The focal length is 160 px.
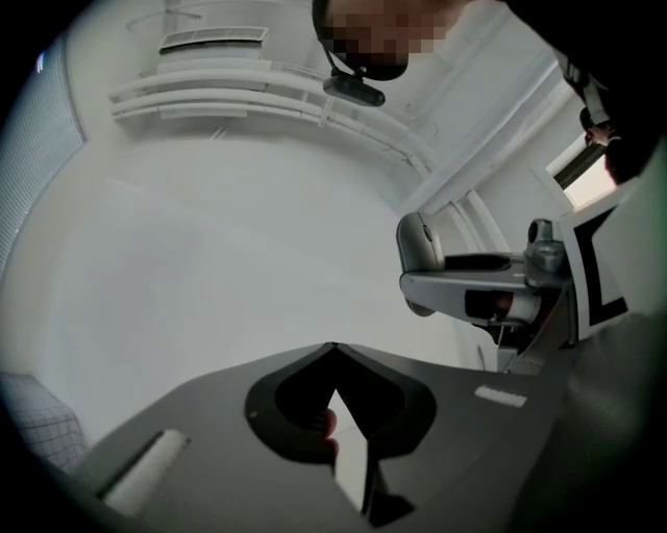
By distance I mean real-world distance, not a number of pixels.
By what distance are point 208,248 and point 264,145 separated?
107.7 cm

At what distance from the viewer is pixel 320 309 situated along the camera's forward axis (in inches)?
28.38

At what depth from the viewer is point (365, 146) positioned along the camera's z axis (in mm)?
1773

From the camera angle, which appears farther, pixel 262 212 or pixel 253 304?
pixel 262 212

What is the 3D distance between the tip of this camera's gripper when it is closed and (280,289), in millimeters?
632

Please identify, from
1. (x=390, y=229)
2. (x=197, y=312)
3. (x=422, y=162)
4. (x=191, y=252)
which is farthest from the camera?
(x=422, y=162)

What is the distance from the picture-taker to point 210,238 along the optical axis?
0.650 meters

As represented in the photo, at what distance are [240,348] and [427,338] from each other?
1.054m

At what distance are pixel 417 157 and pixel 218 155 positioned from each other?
182.4 cm

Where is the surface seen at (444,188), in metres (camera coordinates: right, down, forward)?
(0.913, -0.653, 1.073)

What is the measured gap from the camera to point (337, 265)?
2.808 ft

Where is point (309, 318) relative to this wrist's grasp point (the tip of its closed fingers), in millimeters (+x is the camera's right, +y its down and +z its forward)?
(-121, 174, 576)

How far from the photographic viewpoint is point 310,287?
0.746 meters

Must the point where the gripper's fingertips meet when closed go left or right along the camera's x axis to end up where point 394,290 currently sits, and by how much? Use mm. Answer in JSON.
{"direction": "right", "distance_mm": 366}

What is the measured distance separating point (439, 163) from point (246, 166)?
142.7 cm

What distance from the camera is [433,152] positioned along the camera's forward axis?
3.247 ft

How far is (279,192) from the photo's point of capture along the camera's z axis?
3.053 feet

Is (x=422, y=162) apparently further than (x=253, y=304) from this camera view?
Yes

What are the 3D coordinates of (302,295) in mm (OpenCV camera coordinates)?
(-145, 128, 718)

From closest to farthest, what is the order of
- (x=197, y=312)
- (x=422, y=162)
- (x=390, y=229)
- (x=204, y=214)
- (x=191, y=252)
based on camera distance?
(x=197, y=312) → (x=191, y=252) → (x=204, y=214) → (x=390, y=229) → (x=422, y=162)

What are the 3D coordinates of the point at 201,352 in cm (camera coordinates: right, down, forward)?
(-51.3, 33.0, 46.2)

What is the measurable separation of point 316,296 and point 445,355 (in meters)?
1.011

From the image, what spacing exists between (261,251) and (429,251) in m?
0.739

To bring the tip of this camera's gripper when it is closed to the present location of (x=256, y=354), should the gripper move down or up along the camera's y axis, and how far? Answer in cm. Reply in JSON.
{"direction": "down", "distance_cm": 29.2}

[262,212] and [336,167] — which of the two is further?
[336,167]

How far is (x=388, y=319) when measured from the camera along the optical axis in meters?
0.838

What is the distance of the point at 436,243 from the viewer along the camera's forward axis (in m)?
0.153
